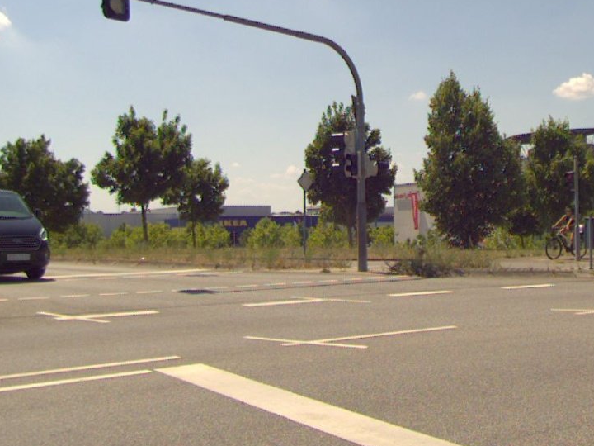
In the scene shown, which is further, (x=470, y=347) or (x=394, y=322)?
(x=394, y=322)

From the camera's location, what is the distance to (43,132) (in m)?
60.2

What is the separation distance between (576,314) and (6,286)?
9.61 meters

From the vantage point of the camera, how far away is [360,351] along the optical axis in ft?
27.2

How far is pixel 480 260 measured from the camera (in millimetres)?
19566

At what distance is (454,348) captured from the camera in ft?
27.4

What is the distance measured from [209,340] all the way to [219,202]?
1926 inches

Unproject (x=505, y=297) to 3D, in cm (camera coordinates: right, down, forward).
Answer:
(345, 118, 1323)

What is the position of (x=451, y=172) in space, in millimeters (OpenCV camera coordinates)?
(7406, -2312, 38249)

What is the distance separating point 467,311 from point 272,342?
12.2 feet

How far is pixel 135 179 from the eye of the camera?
4661 cm

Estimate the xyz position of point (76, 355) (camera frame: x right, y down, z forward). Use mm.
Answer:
(-2106, 1219, 7938)

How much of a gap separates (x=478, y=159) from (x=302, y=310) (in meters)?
27.8

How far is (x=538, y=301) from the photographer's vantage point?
41.6ft

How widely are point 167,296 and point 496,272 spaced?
8379mm

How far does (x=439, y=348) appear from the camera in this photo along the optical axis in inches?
332

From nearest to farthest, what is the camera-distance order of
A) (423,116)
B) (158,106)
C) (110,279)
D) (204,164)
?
(110,279), (423,116), (158,106), (204,164)

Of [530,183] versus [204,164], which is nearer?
[530,183]

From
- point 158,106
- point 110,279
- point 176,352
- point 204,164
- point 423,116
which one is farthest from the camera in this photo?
point 204,164

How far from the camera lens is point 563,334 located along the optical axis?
9.50 metres

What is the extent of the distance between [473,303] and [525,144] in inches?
1398

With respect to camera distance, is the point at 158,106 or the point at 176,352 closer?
the point at 176,352

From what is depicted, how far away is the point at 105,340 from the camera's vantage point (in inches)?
342
